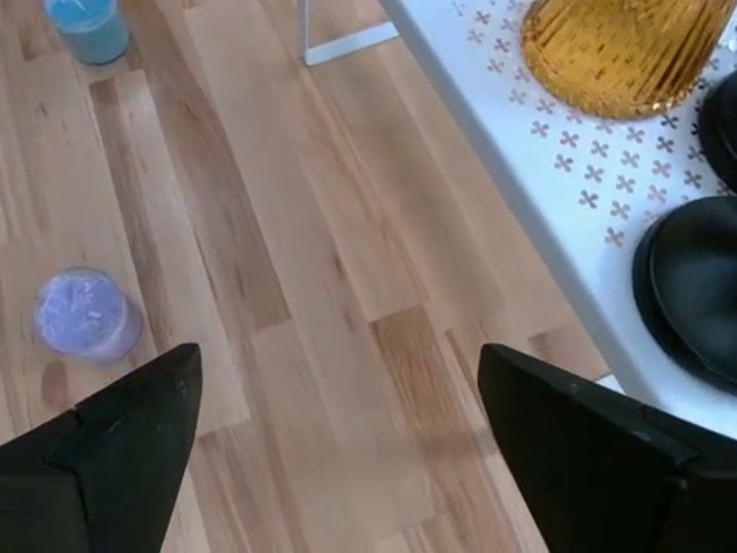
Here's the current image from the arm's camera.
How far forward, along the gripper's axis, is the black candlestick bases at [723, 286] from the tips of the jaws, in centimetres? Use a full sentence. In the pointing direction, the distance still to close between the jaws and the black candlestick bases at [723, 286] is 4.8 centimetres.
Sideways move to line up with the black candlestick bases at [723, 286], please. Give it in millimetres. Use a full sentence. To line the gripper up with the black candlestick bases at [723, 286], it needs to move 121 millimetres to the right.
